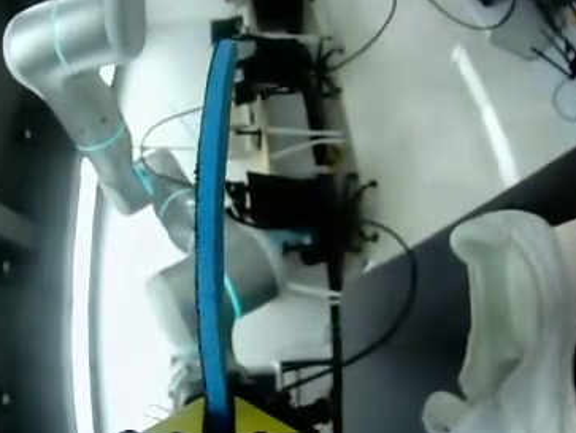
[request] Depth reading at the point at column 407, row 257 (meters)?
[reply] roughly 0.53 m
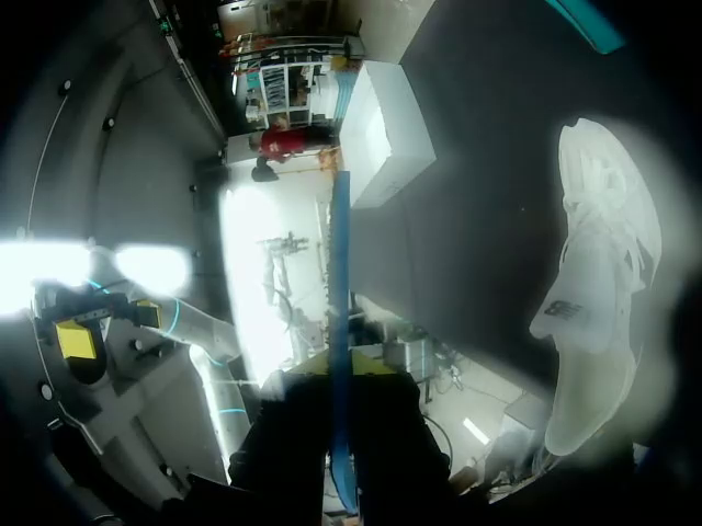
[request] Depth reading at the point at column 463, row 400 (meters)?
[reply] roughly 1.46 m
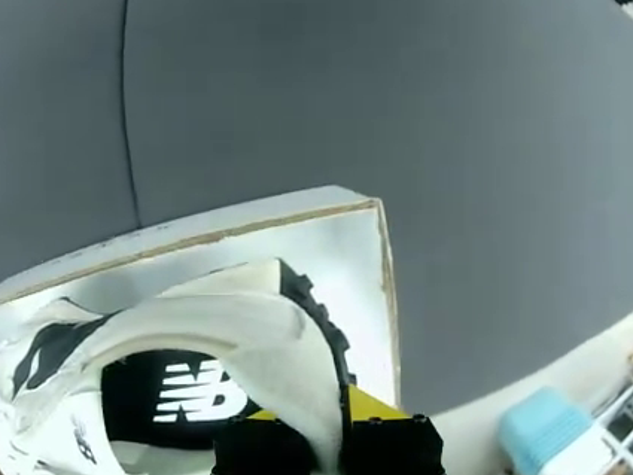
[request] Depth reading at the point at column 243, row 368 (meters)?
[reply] roughly 0.09 m
